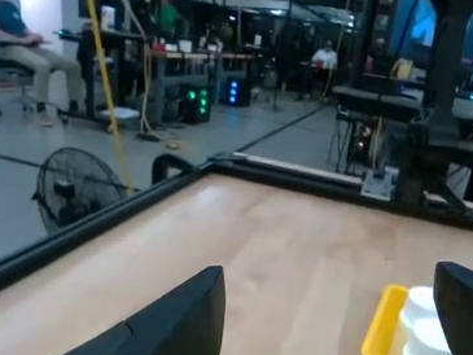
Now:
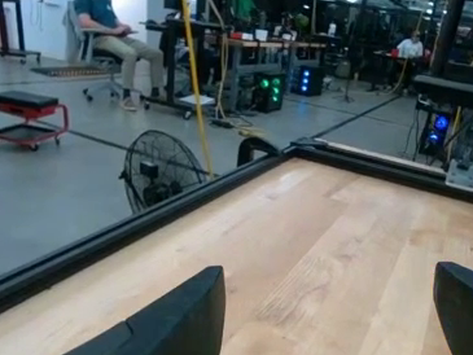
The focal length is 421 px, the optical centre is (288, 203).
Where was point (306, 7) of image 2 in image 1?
[232, 18]
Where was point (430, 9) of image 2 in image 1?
[351, 22]
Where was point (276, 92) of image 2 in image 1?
[203, 104]
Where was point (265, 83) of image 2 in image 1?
[191, 95]
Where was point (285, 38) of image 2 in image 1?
[211, 49]
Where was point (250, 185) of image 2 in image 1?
[165, 204]
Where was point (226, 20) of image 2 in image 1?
[147, 30]
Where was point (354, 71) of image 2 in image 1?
[281, 82]
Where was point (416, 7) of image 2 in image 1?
[338, 20]
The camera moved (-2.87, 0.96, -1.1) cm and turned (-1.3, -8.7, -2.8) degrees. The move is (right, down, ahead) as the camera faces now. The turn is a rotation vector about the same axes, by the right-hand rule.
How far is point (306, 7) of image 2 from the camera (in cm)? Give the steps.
Same point in image 1: (232, 18)
Lens distortion: small
With the camera's turn undone = (232, 18) rotated by (1.3, 8.7, 2.8) degrees = (305, 7)
Disparity in x = 305 − 306 = -1 px, too small to triangulate
Depth ≈ 467.5 cm
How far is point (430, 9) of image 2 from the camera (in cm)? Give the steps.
Same point in image 1: (351, 22)
Lens distortion: small
With the camera's turn undone = (351, 22) rotated by (1.3, 8.7, 2.8) degrees = (429, 9)
Disparity in x = 429 − 430 = -1 px, too small to triangulate
Depth ≈ 447.5 cm
